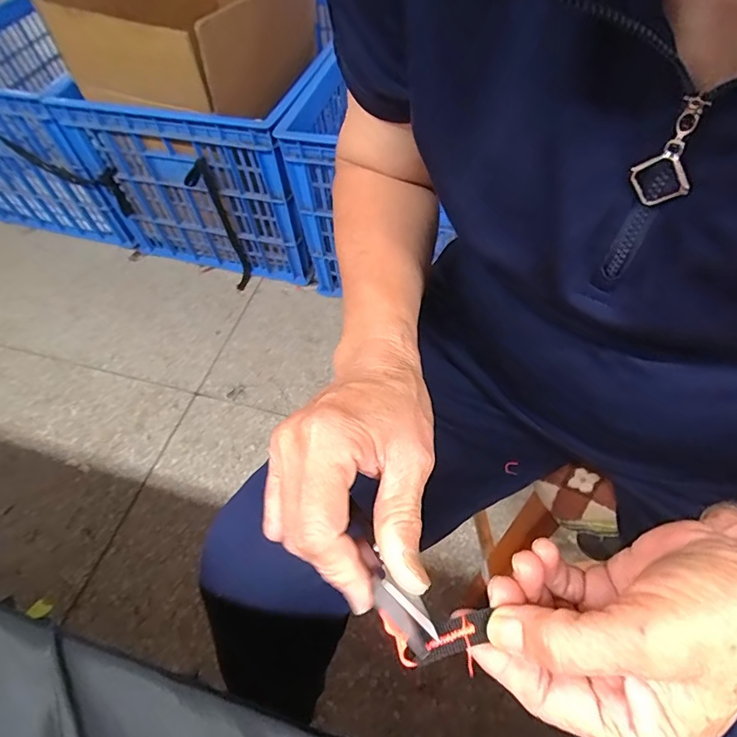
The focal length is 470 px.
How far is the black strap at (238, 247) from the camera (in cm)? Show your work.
Edge pixels: (192, 165), (249, 279)
Real size ≈ 35.0 cm
Apparent size = √((249 − 192)² + (279 − 165)²) = 127 px
Depth = focal length × real size / apparent size = 470 × 35.0 / 127 = 129.5 cm
